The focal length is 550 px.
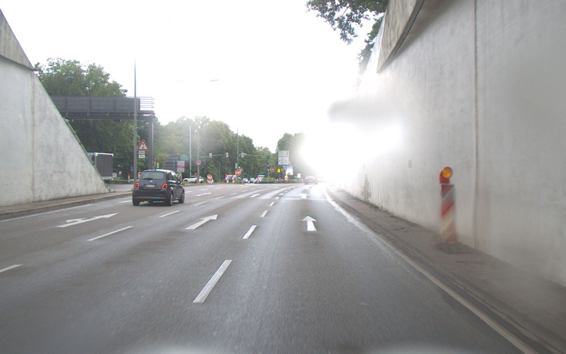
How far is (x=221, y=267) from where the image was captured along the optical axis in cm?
842

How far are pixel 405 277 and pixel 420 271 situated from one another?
0.67 m

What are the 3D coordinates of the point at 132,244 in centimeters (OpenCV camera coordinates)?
(-289, 124, 1065)

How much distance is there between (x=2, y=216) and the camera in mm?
15575

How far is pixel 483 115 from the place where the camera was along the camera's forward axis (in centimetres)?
965

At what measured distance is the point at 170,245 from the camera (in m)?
10.6

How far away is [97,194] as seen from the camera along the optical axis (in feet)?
83.8

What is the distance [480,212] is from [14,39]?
16786 millimetres

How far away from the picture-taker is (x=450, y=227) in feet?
32.6

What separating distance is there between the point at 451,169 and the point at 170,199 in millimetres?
14013

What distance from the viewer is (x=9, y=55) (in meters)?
19.2

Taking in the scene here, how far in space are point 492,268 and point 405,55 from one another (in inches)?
393

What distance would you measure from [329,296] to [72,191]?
20933mm

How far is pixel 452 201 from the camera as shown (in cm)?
995

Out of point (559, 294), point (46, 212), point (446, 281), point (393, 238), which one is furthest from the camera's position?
point (46, 212)

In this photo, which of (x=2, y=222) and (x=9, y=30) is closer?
(x=2, y=222)

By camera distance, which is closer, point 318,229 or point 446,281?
point 446,281

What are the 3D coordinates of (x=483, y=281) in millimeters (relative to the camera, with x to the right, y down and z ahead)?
(2626, 1303, 7087)

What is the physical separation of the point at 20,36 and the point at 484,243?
17.4 metres

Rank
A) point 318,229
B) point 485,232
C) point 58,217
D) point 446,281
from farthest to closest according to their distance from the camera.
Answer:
point 58,217
point 318,229
point 485,232
point 446,281

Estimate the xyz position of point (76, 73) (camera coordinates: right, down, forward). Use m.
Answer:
(-24.35, -11.65, 65.38)

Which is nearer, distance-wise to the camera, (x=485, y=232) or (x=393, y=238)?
(x=485, y=232)

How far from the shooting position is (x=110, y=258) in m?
9.10
